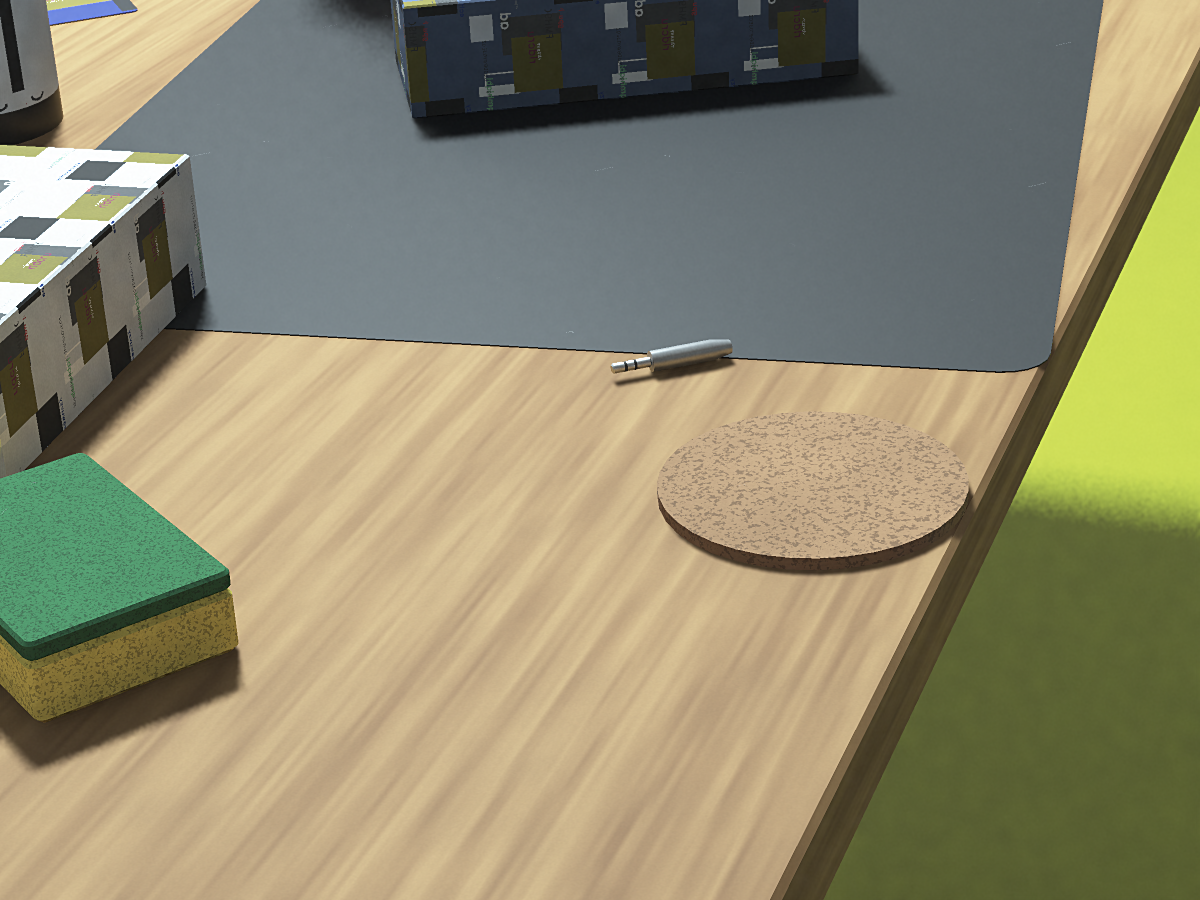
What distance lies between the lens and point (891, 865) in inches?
67.94

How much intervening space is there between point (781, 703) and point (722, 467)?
0.129m

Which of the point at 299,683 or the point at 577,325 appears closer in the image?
the point at 299,683

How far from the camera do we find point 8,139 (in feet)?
3.566

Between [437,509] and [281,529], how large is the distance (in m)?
0.048

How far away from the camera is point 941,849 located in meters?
1.739

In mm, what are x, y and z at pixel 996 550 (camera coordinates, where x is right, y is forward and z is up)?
(333, 2103, -84)

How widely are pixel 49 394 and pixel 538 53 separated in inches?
13.52

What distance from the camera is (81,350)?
0.843 m

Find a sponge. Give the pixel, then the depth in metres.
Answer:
(99,590), 0.689 metres

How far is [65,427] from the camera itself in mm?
836

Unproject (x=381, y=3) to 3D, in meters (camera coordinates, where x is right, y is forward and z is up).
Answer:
(-0.109, 1.246, 0.222)

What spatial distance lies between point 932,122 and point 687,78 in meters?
0.115

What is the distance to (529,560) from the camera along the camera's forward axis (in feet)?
2.445

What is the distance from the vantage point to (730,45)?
3.613ft

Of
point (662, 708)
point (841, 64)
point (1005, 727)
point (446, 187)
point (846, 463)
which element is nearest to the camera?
point (662, 708)

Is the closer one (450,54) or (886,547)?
(886,547)

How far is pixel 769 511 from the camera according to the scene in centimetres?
75.7
